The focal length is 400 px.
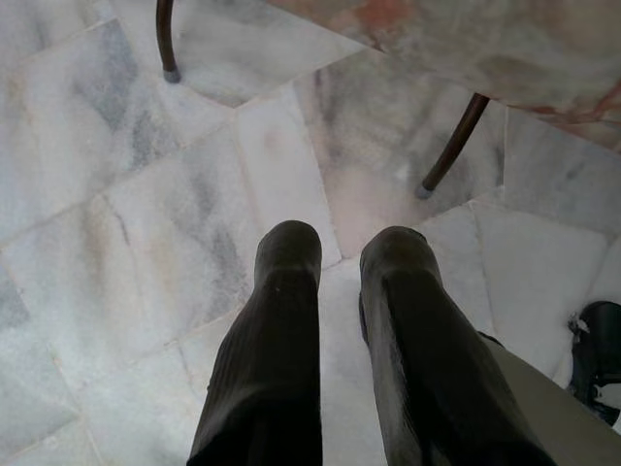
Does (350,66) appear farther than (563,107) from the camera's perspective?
Yes

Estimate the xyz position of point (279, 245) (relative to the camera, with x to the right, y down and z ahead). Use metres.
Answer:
(-0.007, 0.002, 0.090)

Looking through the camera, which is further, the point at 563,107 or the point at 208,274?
the point at 208,274

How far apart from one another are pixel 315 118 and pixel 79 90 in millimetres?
415

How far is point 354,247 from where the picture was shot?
2.147 feet

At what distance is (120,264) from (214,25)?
44.2cm

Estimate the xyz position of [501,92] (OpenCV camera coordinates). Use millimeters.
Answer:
(198, -150, 409)

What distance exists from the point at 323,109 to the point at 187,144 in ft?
0.78

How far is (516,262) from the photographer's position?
654 mm

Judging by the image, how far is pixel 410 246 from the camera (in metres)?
0.09

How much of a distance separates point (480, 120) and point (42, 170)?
0.76m

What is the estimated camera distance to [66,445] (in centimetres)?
64.3

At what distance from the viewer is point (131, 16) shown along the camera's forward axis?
68.4 cm

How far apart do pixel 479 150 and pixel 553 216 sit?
0.546 ft

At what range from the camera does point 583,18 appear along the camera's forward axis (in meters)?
0.29

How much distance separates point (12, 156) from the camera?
0.68m

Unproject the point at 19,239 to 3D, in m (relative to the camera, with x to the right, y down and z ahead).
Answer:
(-0.498, 0.006, 0.667)

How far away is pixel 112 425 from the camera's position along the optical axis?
0.64 m

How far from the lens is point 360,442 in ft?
2.08

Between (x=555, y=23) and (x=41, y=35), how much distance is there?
0.79 meters
